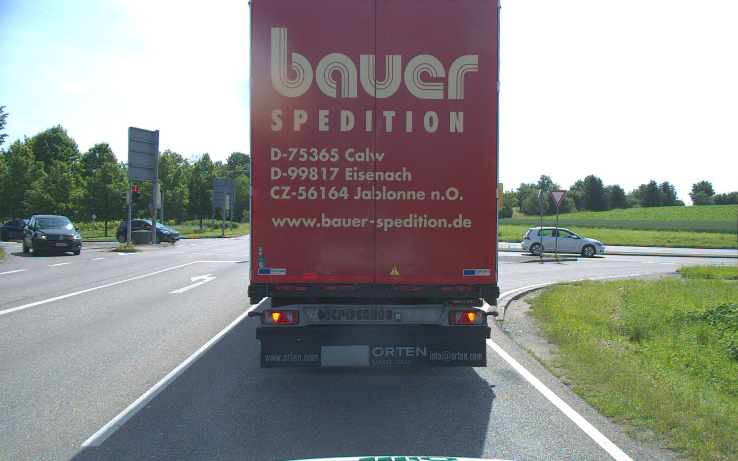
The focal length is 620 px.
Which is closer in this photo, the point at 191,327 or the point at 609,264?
the point at 191,327

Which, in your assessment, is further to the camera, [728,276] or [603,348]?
[728,276]

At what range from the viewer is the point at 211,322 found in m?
9.68

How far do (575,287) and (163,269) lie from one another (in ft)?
41.2

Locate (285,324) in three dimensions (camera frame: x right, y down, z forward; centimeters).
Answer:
(-92, 96, 641)

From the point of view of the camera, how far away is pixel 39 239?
1018 inches

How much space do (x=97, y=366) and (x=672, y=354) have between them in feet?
22.8

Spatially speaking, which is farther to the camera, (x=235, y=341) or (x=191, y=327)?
(x=191, y=327)

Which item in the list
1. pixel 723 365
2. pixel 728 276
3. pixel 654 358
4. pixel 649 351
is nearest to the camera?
pixel 723 365

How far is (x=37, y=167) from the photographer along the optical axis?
7650cm

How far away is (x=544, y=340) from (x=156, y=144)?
31.4 meters

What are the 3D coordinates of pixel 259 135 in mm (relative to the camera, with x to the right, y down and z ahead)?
(-1166, -873, 6256)

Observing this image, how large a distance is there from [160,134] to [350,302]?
101ft

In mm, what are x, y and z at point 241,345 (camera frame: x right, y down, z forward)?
(-1685, 1429, 7829)

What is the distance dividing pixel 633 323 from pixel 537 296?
2.68 m

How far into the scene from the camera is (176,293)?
43.9 ft

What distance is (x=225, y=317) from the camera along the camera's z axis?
400 inches

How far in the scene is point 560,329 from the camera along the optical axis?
31.2 feet

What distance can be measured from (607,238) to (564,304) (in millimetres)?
41955

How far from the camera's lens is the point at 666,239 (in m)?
50.5

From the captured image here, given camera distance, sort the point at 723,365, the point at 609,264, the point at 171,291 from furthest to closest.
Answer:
the point at 609,264, the point at 171,291, the point at 723,365

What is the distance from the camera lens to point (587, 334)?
8.66m

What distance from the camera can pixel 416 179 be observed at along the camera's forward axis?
643 centimetres
